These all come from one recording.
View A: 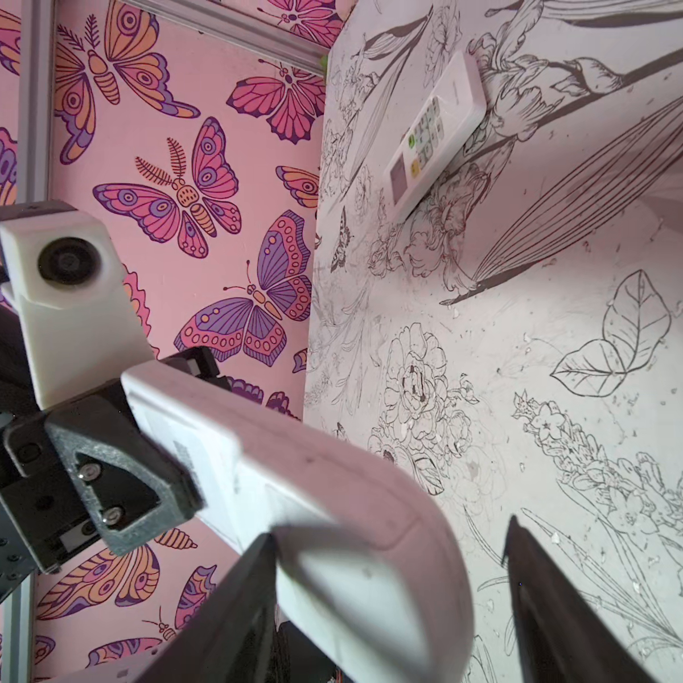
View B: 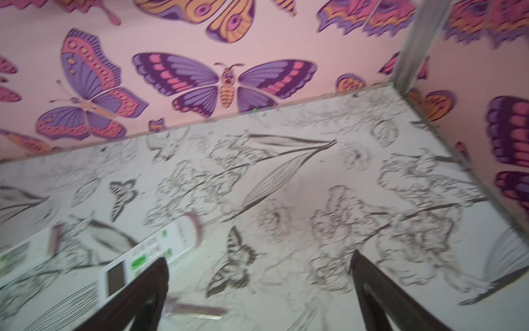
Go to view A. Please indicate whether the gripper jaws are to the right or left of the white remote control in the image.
Left
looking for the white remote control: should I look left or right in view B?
Left
